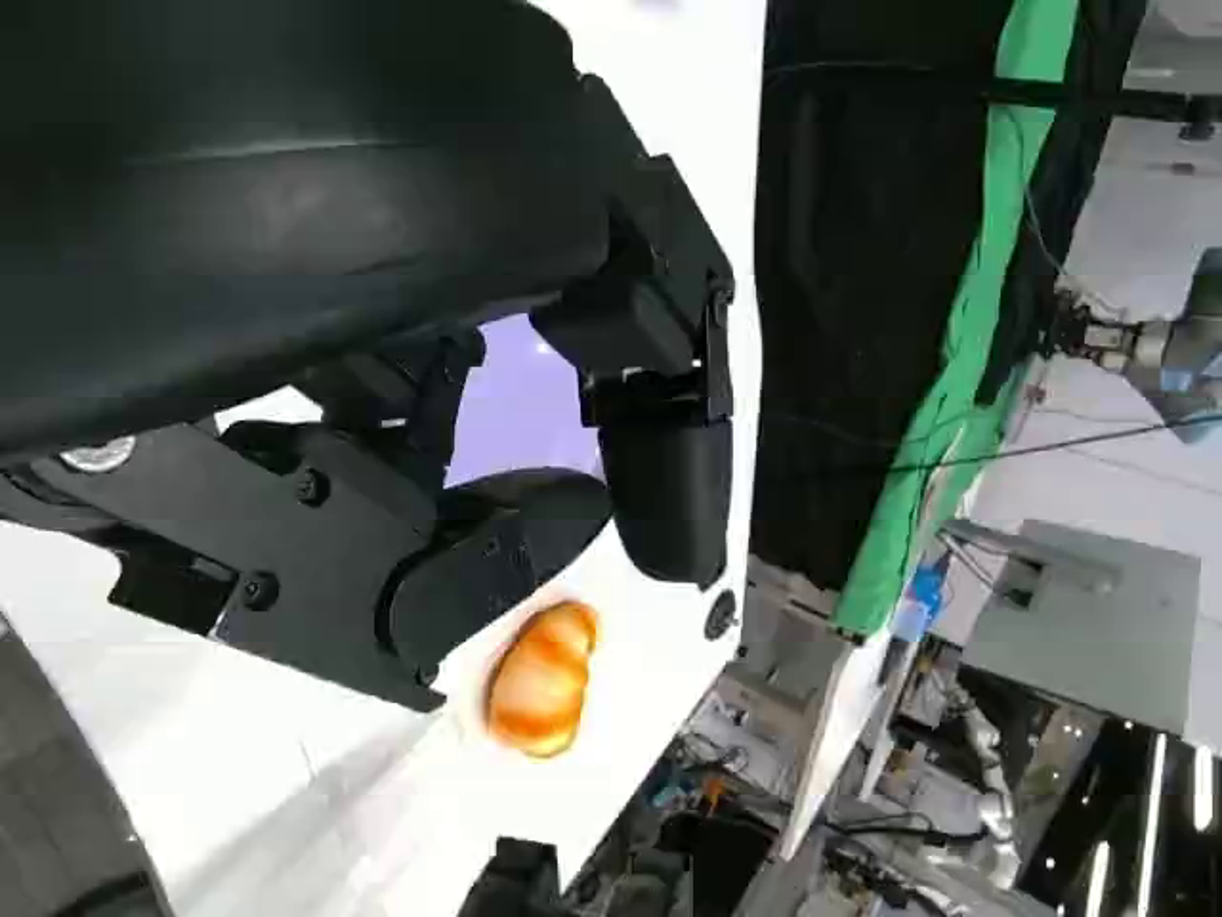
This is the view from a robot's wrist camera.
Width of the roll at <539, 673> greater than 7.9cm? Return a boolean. False
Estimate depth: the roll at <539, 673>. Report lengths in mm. 456
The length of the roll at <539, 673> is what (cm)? 9.1
